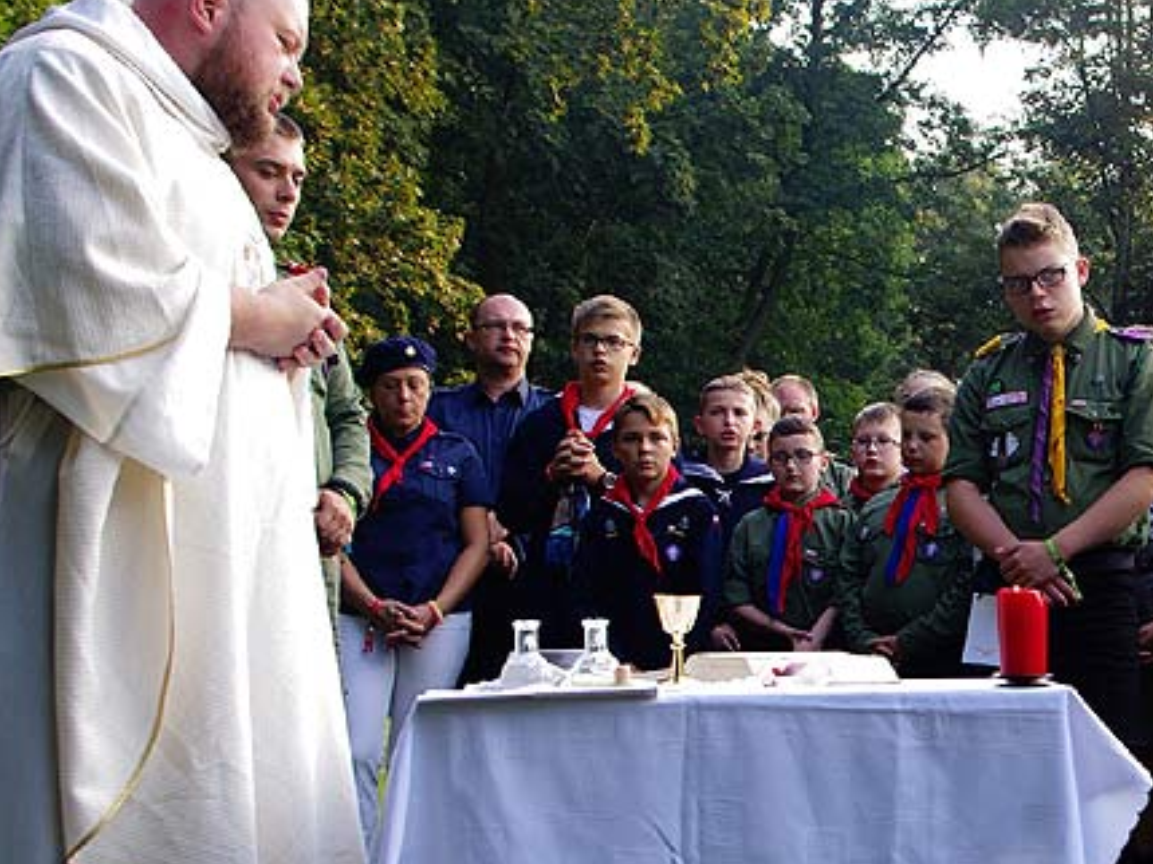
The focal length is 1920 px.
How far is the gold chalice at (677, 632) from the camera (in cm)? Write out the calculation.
Opposite edges: (679, 594), (676, 684)
Real span ≈ 17.7 cm
Span in pixels = √((679 − 676)² + (684 − 594)²) = 90 px
Distance from the camera = focal length × real span ÷ span in pixels = 1920 × 17.7 ÷ 90 = 377.6 cm
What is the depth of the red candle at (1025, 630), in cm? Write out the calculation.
Opposite edges: (1022, 587), (1022, 685)
Real span ≈ 17.7 cm
Span in pixels = 685 − 587 = 98 px
Distance from the camera = focal length × real span ÷ span in pixels = 1920 × 17.7 ÷ 98 = 346.8 cm
